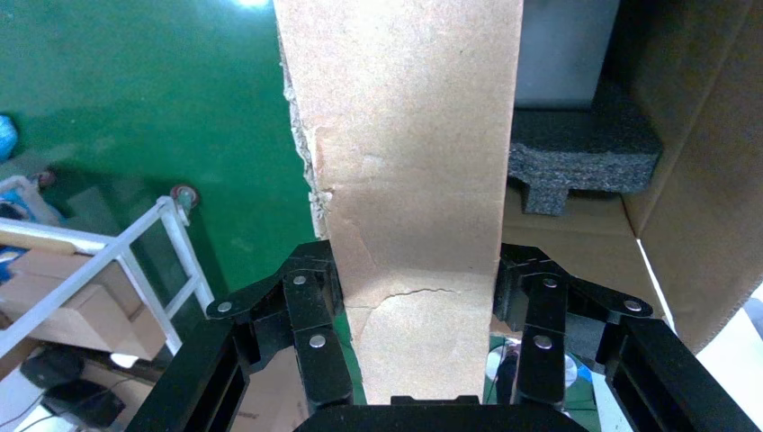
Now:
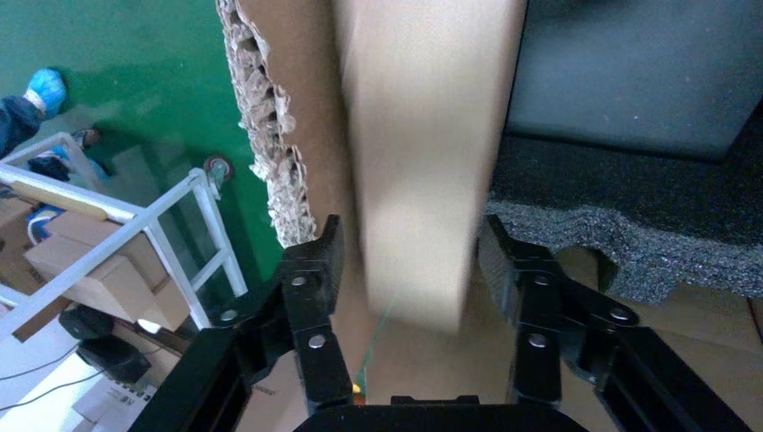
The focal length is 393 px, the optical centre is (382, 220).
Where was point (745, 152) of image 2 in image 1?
[604, 103]
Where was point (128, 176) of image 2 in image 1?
[86, 216]
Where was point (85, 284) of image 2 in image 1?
[59, 317]
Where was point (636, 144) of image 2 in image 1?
[533, 103]
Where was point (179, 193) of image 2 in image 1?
[149, 220]
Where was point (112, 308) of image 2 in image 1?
[87, 339]
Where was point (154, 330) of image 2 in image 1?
[129, 364]
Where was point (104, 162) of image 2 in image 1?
[60, 204]
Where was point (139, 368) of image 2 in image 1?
[113, 410]
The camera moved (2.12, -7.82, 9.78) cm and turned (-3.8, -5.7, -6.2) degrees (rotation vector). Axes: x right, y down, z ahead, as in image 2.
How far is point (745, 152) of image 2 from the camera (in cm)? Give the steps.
Match in image 1: (604, 103)
Lens distortion: small
With the camera's turn undone = (604, 103) rotated by (3.8, 5.7, 6.2) degrees = (679, 94)
Parallax in x = 679 − 745 = -66 px
Pixels from centre = 679 − 382 = 297 px
Depth = (focal length × move right − pixels from centre × move ahead) ÷ parallax = (393 × 2.12 − 297 × 9.78) ÷ (-66) = (833.16 − 2904.66) ÷ (-66) = -2071.5 ÷ (-66) = 31.4 cm
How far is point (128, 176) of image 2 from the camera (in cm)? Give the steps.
Match in image 1: (86, 216)
Lens distortion: small
With the camera's turn undone = (86, 216) rotated by (3.8, 5.7, 6.2) degrees = (145, 163)
Parallax in x = 145 − 128 = 17 px
Pixels from centre = 145 − 382 = -237 px
Depth = (focal length × move right − pixels from centre × move ahead) ÷ parallax = (393 × 2.12 − (-237) × 9.78) ÷ 17 = (833.16 − (-2317.86)) ÷ 17 = 3151.02 ÷ 17 = 185.4 cm
